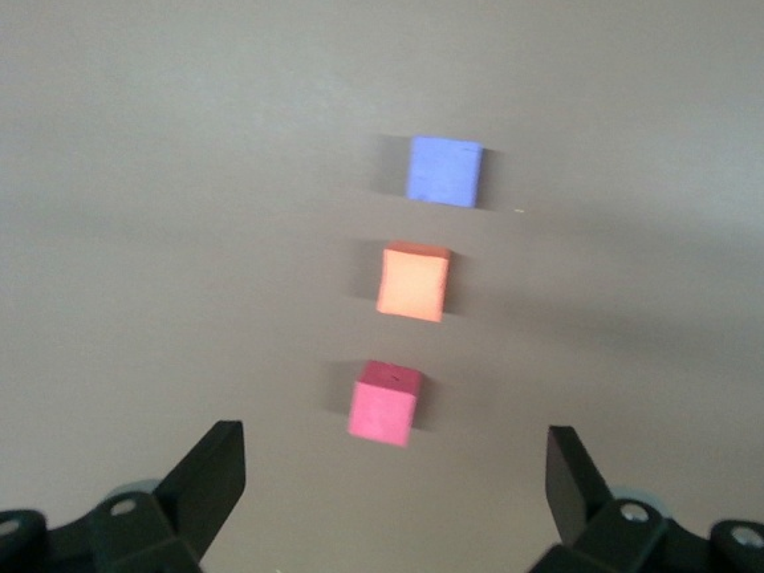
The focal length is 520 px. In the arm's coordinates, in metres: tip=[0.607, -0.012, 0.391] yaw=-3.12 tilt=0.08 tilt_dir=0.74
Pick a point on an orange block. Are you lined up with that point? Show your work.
Orange block: at (414, 267)
Spot straight below the gripper: (438, 277)
Error right in the picture ≈ -0.023 m
Error up in the picture ≈ 0.009 m
Picture right, in the arm's axes = (cos(yaw), sin(yaw)) = (cos(-3.12), sin(-3.12)) = (-1.000, -0.022)
Picture up, in the arm's axes = (-sin(yaw), cos(yaw)) = (0.022, -1.000)
Move = error right × picture right + error up × picture up = -0.023 × (-1.000, -0.022) + 0.009 × (0.022, -1.000) = (0.023, -0.008) m
Target = tip + move = (0.607, -0.012) + (0.023, -0.008) = (0.630, -0.020) m
Length of the move = √(0.023² + (-0.008)²) = 0.024 m
Lined up (within 0.02 m)? 0.024 ≥ 0.02, so no
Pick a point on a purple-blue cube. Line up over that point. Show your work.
Purple-blue cube: at (443, 165)
Spot straight below the gripper: (438, 277)
Error right in the picture ≈ 0.006 m
Error up in the picture ≈ 0.104 m
Picture right, in the arm's axes = (cos(yaw), sin(yaw)) = (cos(-3.12), sin(-3.12)) = (-1.000, -0.022)
Picture up, in the arm's axes = (-sin(yaw), cos(yaw)) = (0.022, -1.000)
Move = error right × picture right + error up × picture up = 0.006 × (-1.000, -0.022) + 0.104 × (0.022, -1.000) = (-0.004, -0.104) m
Target = tip + move = (0.607, -0.012) + (-0.004, -0.104) = (0.603, -0.116) m
Length of the move = √((-0.004)² + (-0.104)²) = 0.104 m
Lined up before the move (within 0.02 m)? 0.104 ≥ 0.02, so no
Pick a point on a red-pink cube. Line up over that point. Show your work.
Red-pink cube: at (387, 387)
Spot straight below the gripper: (438, 277)
Error right in the picture ≈ -0.055 m
Error up in the picture ≈ -0.116 m
Picture right, in the arm's axes = (cos(yaw), sin(yaw)) = (cos(-3.12), sin(-3.12)) = (-1.000, -0.022)
Picture up, in the arm's axes = (-sin(yaw), cos(yaw)) = (0.022, -1.000)
Move = error right × picture right + error up × picture up = -0.055 × (-1.000, -0.022) + (-0.116) × (0.022, -1.000) = (0.052, 0.117) m
Target = tip + move = (0.607, -0.012) + (0.052, 0.117) = (0.659, 0.105) m
Length of the move = √(0.052² + 0.117²) = 0.128 m
Lined up before the move (within 0.02 m)? 0.128 ≥ 0.02, so no
